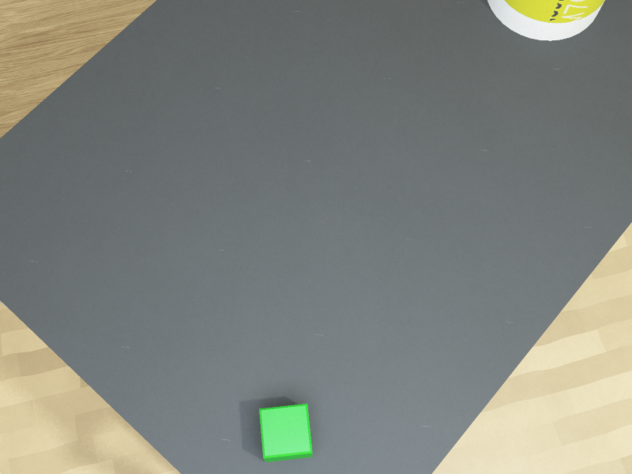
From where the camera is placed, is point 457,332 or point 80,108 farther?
point 80,108

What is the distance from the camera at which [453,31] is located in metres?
0.418

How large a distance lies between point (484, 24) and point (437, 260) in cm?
13.3

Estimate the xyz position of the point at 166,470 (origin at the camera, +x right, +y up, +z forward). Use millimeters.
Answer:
(-154, -240, 833)

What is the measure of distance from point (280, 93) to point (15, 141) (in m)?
0.132

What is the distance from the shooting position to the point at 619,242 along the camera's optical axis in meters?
0.921

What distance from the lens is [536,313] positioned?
0.366 metres

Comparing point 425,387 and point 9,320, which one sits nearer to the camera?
point 425,387

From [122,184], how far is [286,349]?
11.3cm

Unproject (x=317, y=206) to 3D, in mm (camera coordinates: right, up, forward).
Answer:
(1, 14, 384)

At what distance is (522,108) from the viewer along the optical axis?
0.403m

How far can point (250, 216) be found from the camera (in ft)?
1.254

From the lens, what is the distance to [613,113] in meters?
0.402

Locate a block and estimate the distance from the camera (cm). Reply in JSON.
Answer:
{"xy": [285, 433], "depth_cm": 32.8}

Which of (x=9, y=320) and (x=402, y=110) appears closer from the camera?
(x=402, y=110)

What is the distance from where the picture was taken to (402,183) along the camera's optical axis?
0.389 metres

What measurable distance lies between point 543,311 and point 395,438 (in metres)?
0.089

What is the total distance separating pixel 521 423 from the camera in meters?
0.851
